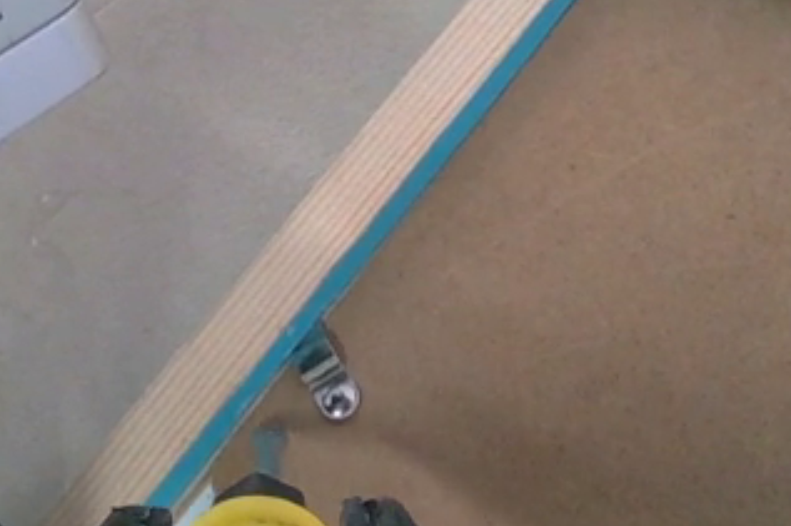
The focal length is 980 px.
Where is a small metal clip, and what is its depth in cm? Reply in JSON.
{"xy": [318, 362], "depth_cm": 17.8}
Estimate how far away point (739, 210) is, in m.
0.17
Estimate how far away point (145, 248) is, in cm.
21.7
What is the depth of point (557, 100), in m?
0.19
